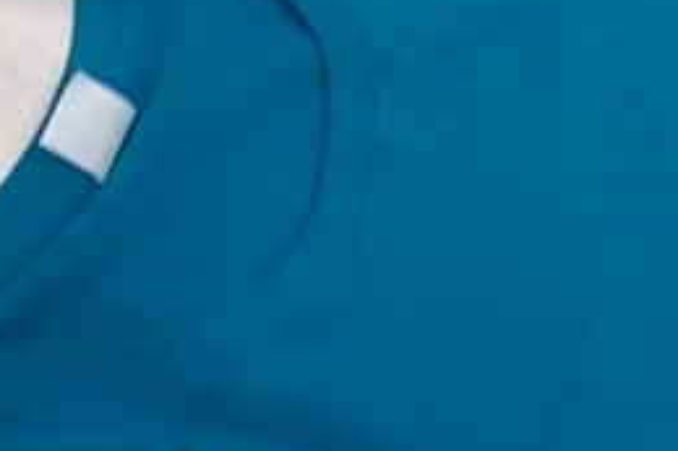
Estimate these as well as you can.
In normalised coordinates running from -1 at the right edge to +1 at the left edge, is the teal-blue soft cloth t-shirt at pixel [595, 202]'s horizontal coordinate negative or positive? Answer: negative
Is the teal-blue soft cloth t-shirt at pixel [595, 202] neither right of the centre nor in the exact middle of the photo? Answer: no
